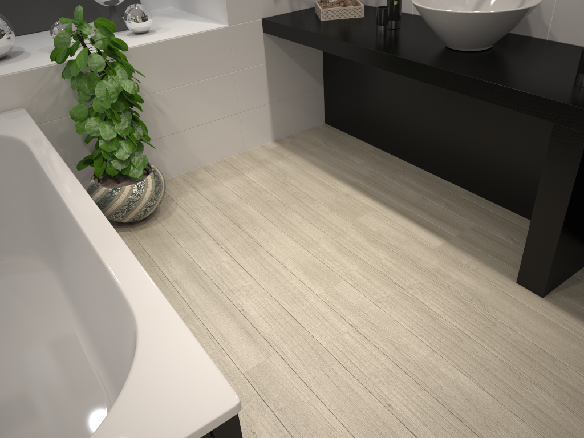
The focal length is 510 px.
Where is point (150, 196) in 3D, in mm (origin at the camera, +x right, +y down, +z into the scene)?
(-752, -32, 2692)

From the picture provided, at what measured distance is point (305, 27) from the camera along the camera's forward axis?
9.53 ft

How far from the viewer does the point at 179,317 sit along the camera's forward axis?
4.04 ft

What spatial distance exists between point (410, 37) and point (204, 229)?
1469 mm

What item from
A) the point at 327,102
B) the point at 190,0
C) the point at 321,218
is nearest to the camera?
the point at 321,218

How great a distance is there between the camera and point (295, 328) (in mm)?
2086

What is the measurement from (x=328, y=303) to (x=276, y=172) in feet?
4.03

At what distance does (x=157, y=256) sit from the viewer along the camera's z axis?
255 cm

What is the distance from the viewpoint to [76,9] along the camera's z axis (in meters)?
2.36

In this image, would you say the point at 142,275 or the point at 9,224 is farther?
the point at 9,224

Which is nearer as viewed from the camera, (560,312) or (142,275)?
(142,275)

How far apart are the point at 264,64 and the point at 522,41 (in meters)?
1.57

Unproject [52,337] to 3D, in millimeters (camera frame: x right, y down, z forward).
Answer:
(-981, 554, 2067)

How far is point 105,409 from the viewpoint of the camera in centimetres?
176

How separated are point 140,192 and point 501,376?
189cm

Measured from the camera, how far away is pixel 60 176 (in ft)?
6.21

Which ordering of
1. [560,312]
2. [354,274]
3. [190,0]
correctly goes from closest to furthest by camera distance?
[560,312]
[354,274]
[190,0]

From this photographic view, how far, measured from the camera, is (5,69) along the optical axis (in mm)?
2531

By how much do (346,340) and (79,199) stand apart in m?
1.14

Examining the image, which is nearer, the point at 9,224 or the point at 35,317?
the point at 35,317

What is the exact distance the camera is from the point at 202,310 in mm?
2207

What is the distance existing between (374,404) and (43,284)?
63.2 inches

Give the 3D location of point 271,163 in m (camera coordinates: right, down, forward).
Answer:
(-0.13, -0.25, 3.32)
